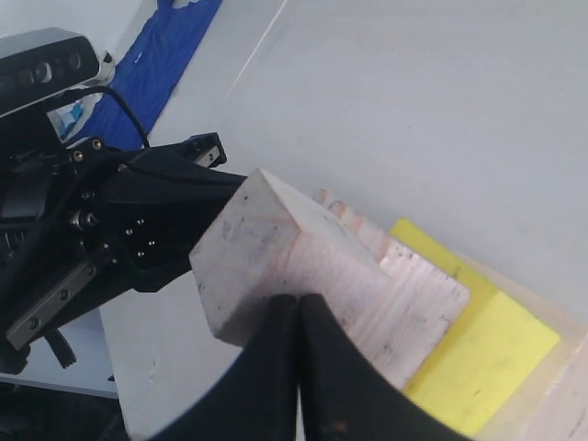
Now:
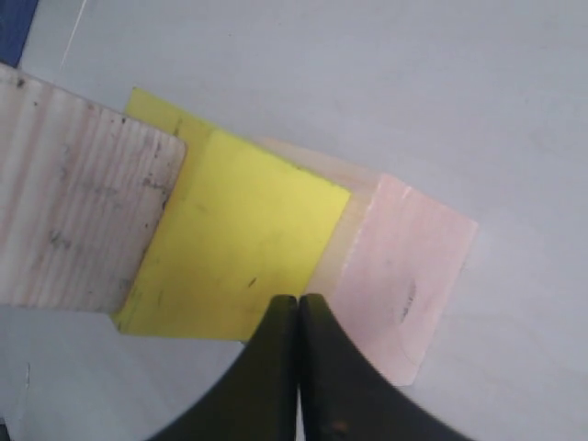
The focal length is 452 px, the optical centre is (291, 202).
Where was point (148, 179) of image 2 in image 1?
[444, 315]
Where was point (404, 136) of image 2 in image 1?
[577, 263]
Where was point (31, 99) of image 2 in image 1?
[410, 265]
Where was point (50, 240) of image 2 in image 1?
[384, 347]
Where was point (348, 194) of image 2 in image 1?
[559, 337]
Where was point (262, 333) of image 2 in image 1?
on the gripper
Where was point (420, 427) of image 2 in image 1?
on the gripper
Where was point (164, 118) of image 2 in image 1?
[444, 258]
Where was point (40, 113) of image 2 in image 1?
[411, 273]
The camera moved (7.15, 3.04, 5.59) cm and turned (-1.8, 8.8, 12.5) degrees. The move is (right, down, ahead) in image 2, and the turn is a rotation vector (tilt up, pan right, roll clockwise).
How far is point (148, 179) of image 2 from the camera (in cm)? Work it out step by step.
Same point in image 1: (444, 315)
Lens distortion: small
Without the rotation = (444, 315) rotated by (1.8, -8.8, -12.5) degrees = (388, 269)
Shift in x = 388 - 148 = 240 px
Pixels from centre = 388 - 291 = 97 px
Depth = (focal length × move right - pixels from centre × move ahead) / shift = (452 × 7.15 - 97 × 5.59) / 240 = (3231.8 - 542.23) / 240 = 2689.57 / 240 = 11.2 cm
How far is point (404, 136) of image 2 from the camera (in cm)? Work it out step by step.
Same point in image 1: (577, 263)
Lens distortion: small
Without the rotation = (577, 263) rotated by (1.8, -8.8, -12.5) degrees = (492, 193)
Shift in x = 492 - 404 = 88 px
Pixels from centre = 492 - 291 = 201 px
Depth = (focal length × move right - pixels from centre × move ahead) / shift = (452 × 7.15 - 201 × 5.59) / 88 = (3231.8 - 1123.59) / 88 = 2108.21 / 88 = 24.0 cm
